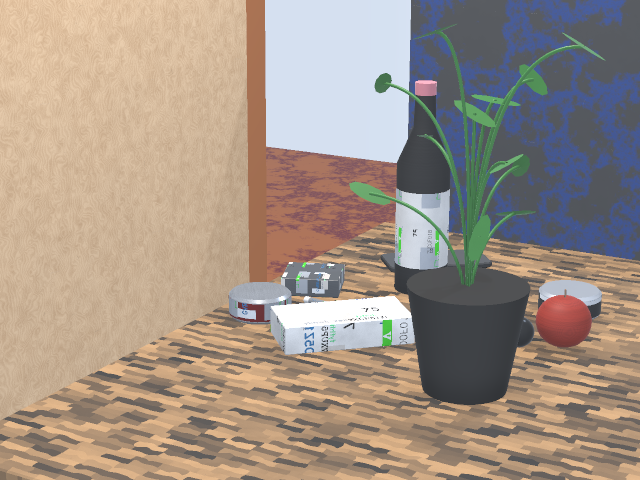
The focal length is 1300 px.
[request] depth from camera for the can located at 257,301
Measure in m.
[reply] ~1.72 m.
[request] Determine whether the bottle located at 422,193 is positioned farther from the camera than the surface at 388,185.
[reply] Nope.
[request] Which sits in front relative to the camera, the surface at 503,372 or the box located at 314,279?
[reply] The surface at 503,372.
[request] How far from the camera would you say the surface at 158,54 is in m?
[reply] ~2.07 m.
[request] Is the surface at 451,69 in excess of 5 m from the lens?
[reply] Nope.
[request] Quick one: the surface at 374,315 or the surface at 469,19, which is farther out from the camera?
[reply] The surface at 469,19.
